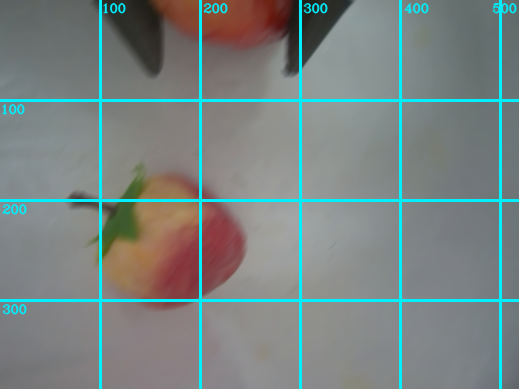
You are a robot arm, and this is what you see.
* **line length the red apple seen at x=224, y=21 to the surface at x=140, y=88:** 6 cm.
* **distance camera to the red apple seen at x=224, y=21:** 7 cm.
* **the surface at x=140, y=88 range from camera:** 10 cm.
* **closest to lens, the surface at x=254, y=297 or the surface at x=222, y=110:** The surface at x=222, y=110.
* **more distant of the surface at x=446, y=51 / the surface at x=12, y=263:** The surface at x=446, y=51.
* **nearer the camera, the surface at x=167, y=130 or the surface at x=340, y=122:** The surface at x=167, y=130.
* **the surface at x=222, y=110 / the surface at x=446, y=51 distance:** 16 cm.
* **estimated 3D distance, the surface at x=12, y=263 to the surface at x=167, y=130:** 10 cm.
